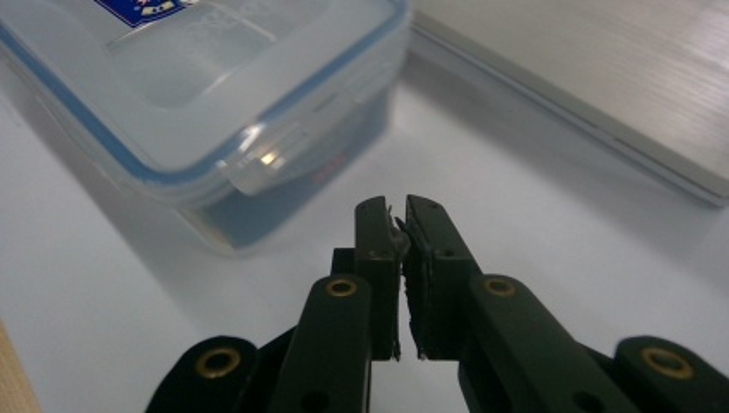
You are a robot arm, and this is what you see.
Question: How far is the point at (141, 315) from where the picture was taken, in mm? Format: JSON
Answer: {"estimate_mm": 158}

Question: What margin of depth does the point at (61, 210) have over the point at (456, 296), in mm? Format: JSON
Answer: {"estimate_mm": 108}

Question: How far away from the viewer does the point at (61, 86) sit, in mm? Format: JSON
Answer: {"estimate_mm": 137}

